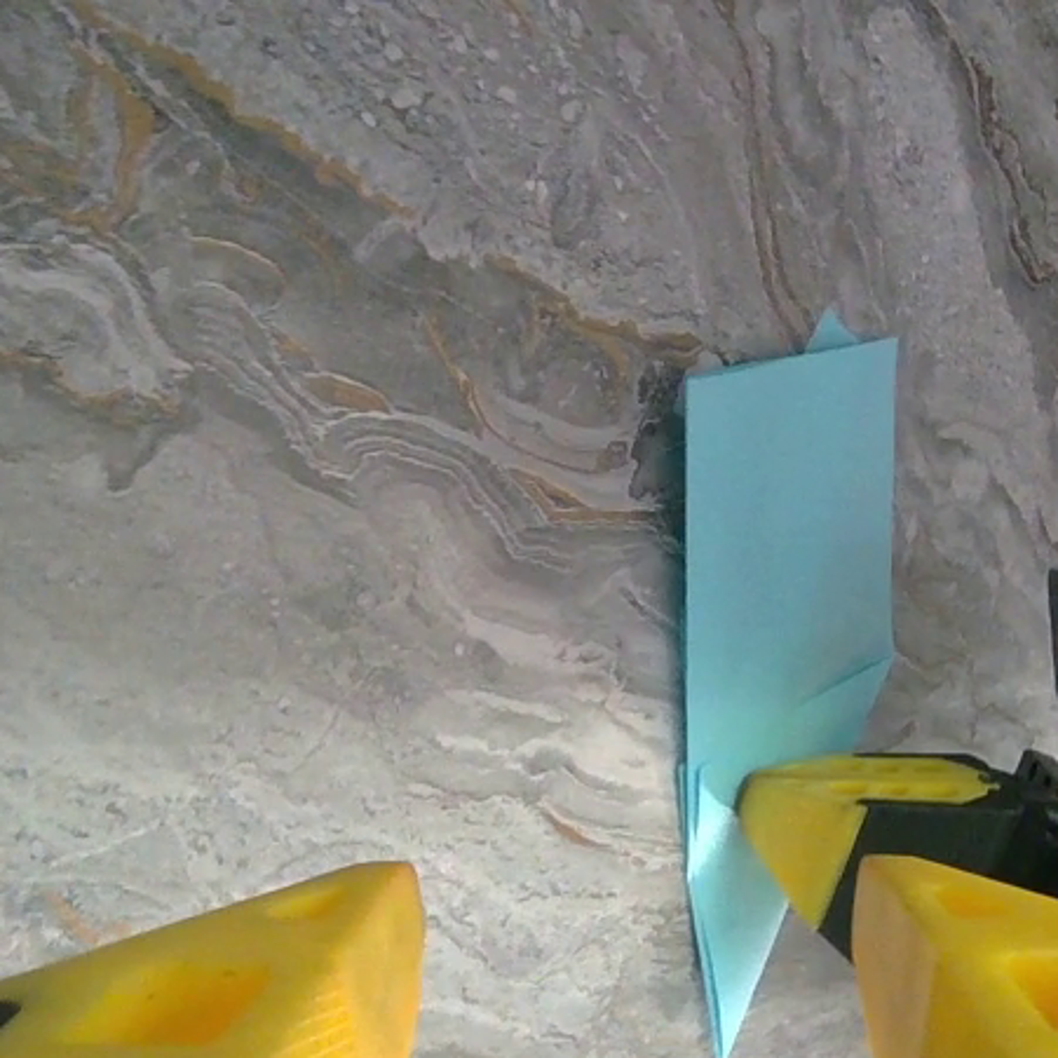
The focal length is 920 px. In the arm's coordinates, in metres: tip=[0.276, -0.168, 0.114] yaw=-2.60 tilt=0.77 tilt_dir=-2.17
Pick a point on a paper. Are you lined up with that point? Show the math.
Paper: at (789, 435)
Where the gripper would land if it went straight down: (272, 693)
Error right in the picture ≈ 0.137 m
Error up in the picture ≈ 0.046 m
Picture right, in the arm's axes = (cos(yaw), sin(yaw)) = (cos(-2.60), sin(-2.60)) = (-0.857, -0.516)
Picture up, in the arm's axes = (-sin(yaw), cos(yaw)) = (0.516, -0.857)
Move = error right × picture right + error up × picture up = 0.137 × (-0.857, -0.516) + 0.046 × (0.516, -0.857) = (-0.094, -0.110) m
New position = tip + move = (0.276, -0.168) + (-0.094, -0.110) = (0.182, -0.278) m
Length of the move = √((-0.094)² + (-0.110)²) = 0.145 m
Lined up (within 0.02 m)? 0.145 ≥ 0.02, so no
